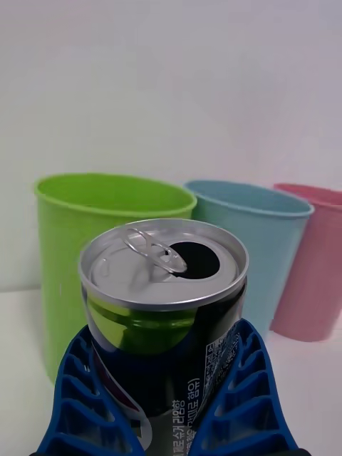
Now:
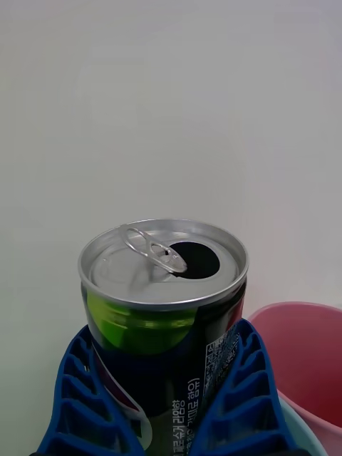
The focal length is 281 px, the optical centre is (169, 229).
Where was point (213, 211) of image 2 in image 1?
[265, 125]
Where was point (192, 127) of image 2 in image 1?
[261, 65]
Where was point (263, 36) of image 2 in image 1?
[316, 12]
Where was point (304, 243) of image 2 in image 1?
[327, 174]
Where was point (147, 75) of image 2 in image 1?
[241, 28]
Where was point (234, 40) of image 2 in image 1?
[296, 13]
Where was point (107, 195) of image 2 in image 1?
[208, 95]
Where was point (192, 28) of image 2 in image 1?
[272, 2]
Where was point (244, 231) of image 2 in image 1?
[283, 148]
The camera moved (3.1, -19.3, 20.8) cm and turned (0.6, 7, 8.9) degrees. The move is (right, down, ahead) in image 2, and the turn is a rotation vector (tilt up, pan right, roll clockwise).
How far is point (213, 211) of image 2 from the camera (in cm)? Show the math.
Same point in image 1: (265, 125)
Lens distortion: small
With the camera's turn undone = (265, 125) rotated by (-0.6, -7, -8.9) degrees = (212, 121)
Disparity in y = 121 - 211 = -90 px
Pixels from centre = 121 - 229 = -108 px
Depth = (focal length * move down - pixels from centre * move ahead) / disparity = (281 * (-19.3) - (-108) * 20.8) / (-90) = (-5423.3 - (-2246.4)) / (-90) = -3176.9 / (-90) = 35.3 cm
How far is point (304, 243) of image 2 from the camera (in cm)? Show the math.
Same point in image 1: (327, 174)
Lens distortion: small
With the camera's turn undone = (327, 174) rotated by (-0.6, -7, -8.9) degrees = (275, 160)
Disparity in y = 160 - 243 = -83 px
Pixels from centre = 160 - 229 = -69 px
Depth = (focal length * move down - pixels from centre * move ahead) / disparity = (281 * (-19.3) - (-69) * 20.8) / (-83) = (-5423.3 - (-1435.2)) / (-83) = -3988.1 / (-83) = 48.0 cm
